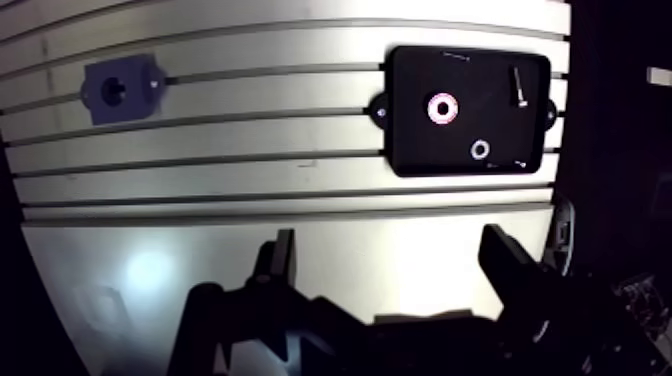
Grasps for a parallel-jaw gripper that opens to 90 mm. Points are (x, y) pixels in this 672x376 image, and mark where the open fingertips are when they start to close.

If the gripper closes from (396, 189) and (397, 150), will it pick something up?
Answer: No

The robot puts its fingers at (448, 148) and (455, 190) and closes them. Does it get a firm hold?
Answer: Yes

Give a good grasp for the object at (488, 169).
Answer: [[468, 187], [473, 149]]

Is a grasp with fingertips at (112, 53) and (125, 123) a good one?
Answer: Yes

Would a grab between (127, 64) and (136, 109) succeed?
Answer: No

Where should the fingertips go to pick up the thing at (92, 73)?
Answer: [[123, 50], [133, 123]]

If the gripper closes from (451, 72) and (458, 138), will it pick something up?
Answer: No

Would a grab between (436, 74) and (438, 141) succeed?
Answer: Yes

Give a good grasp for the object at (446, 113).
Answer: [[425, 128], [452, 85]]

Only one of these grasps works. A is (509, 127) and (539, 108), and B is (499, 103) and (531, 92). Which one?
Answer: B

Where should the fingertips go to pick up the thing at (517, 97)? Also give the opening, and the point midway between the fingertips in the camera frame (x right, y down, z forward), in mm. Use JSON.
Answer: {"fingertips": [[505, 87], [526, 85]], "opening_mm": 31, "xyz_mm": [233, -127, 404]}

